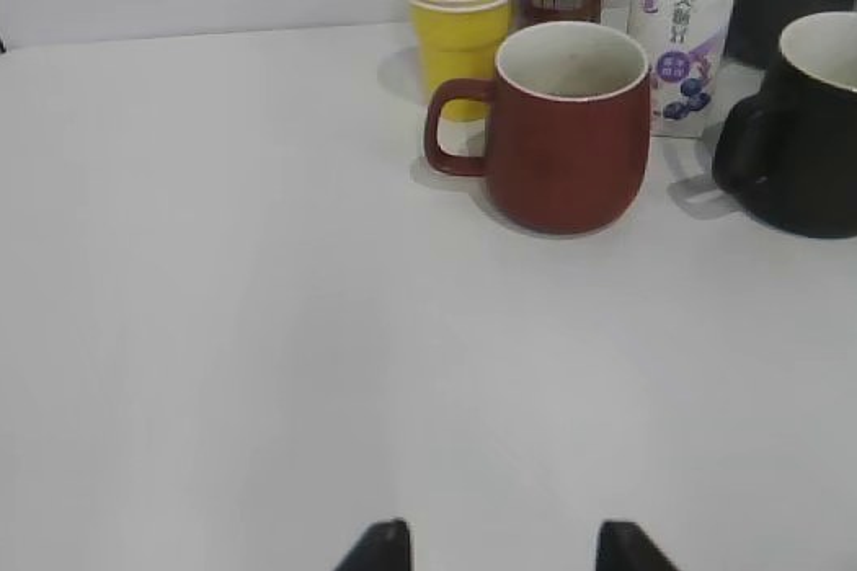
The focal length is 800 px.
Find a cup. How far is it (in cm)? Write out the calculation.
Position in the image: (563, 163)
Opposite edges: (425, 127), (648, 127)
Apparent span = 648 - 425 = 223 px
True span ≈ 12.0 cm
Distance = focal length · true span / apparent span = 800 · 12.0 / 223 = 43.0 cm
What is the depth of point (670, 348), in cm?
37.9
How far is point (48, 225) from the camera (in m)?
0.446
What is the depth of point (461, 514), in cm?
32.1
